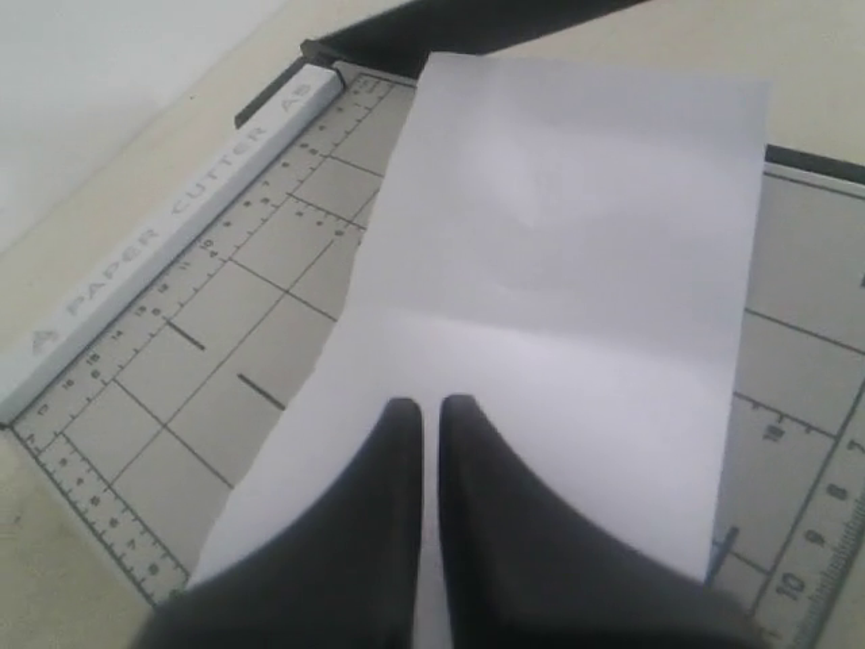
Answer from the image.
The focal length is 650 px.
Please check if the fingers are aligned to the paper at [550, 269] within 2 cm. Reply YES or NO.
NO
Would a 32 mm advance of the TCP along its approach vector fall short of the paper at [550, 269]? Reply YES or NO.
YES
